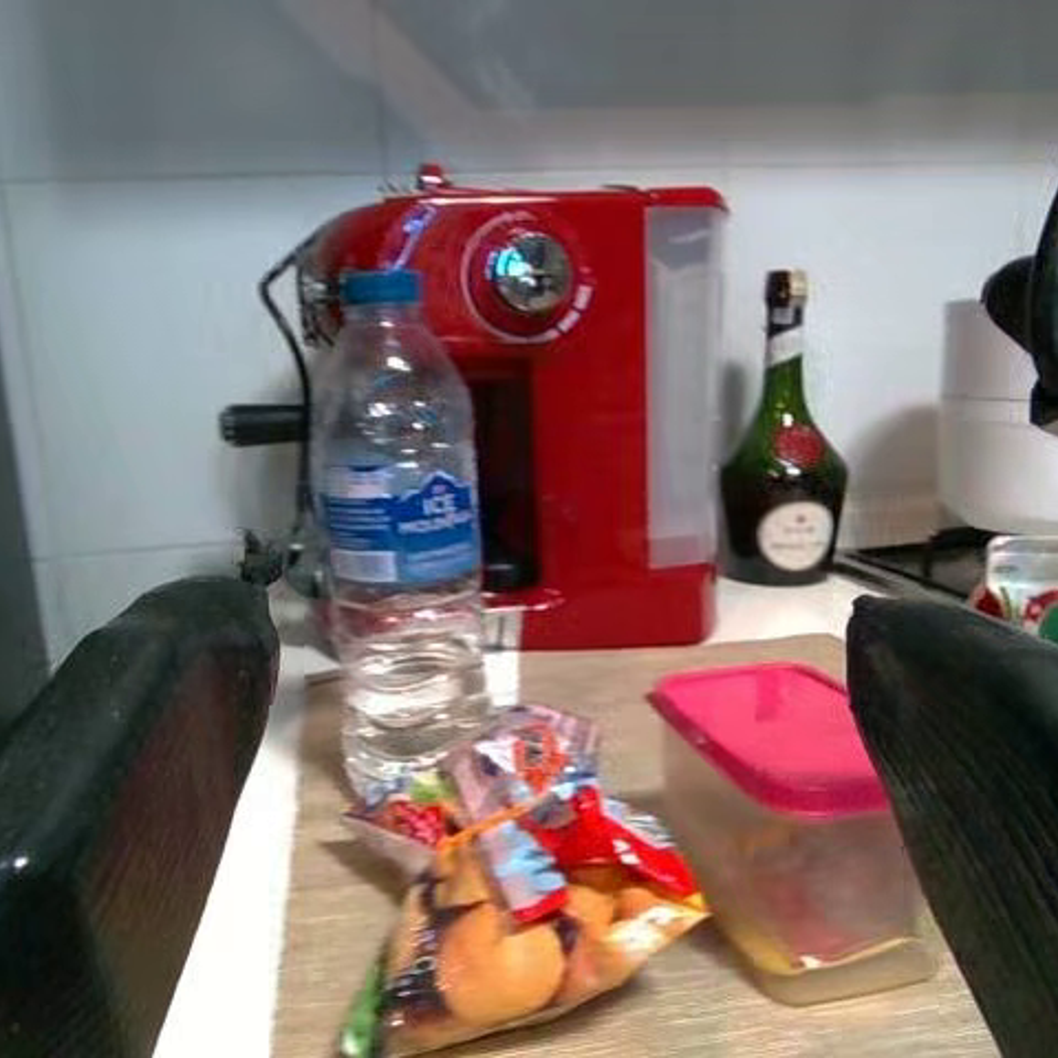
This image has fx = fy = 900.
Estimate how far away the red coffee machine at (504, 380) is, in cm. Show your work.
True size ≈ 25.0 cm
Edge pixels: (498, 626), (510, 190)
Apparent size = √((510 - 498)² + (626 - 190)²) = 436 px
Distance from the camera = focal length × true size / apparent size = 900 × 25.0 / 436 = 51.6 cm
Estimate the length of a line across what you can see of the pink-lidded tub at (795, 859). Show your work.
True size ≈ 10.4 cm
Edge pixels: (727, 669), (845, 997)
Apparent size = √((845 - 727)² + (997 - 669)²) = 349 px
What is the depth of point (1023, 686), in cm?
7.1
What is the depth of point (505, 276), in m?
0.499
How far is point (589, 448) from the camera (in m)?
0.535
